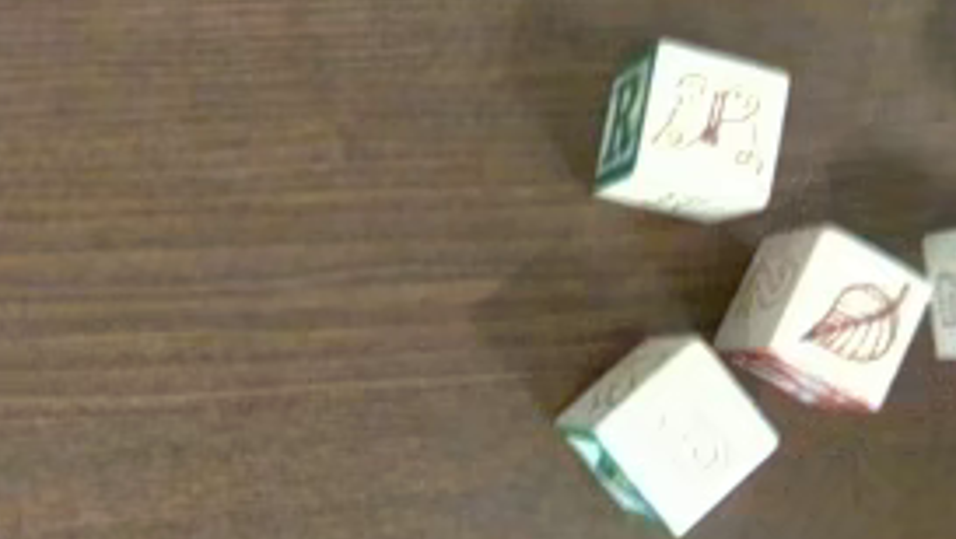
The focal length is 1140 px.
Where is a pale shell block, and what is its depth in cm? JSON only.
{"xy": [695, 99], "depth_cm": 24.1}
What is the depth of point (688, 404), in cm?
23.8
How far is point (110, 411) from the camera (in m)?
0.25
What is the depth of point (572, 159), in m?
0.27
